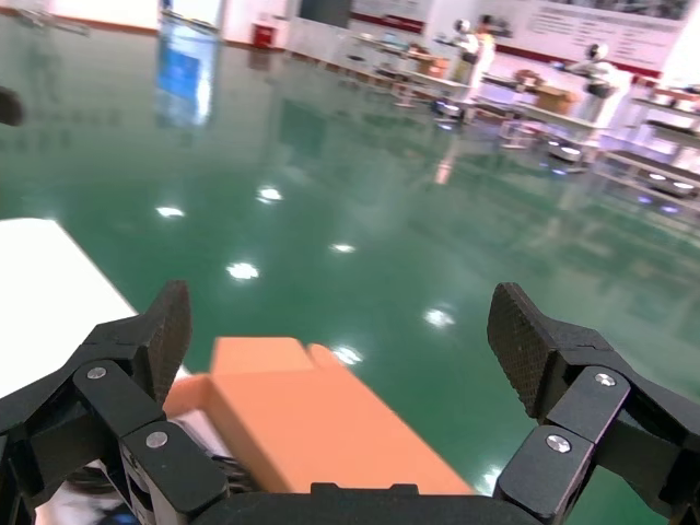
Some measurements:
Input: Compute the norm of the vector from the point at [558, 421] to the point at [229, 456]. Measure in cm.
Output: It comes to 46.1 cm.
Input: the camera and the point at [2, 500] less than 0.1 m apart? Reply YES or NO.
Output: YES
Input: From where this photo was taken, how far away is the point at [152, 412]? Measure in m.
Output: Close to 0.084 m.
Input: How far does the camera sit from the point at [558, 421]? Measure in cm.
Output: Roughly 8.9 cm from the viewpoint.
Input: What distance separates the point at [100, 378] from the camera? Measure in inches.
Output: The point at [100, 378] sits about 3.6 in away.
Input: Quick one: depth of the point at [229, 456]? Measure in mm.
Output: Roughly 484 mm.
